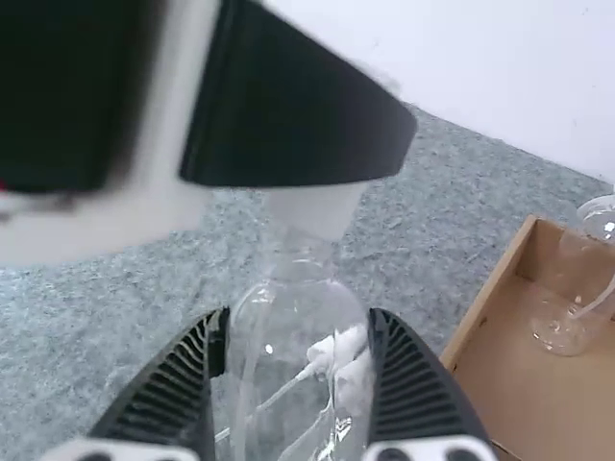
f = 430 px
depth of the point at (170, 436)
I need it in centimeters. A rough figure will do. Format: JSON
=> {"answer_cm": 8}
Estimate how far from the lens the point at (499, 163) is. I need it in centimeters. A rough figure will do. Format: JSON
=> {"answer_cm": 38}
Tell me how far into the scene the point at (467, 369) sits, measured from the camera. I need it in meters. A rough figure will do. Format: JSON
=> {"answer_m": 0.26}
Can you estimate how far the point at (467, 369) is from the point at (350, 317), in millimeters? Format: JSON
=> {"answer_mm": 165}
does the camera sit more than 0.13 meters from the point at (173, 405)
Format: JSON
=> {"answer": false}
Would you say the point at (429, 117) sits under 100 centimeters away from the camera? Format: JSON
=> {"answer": true}
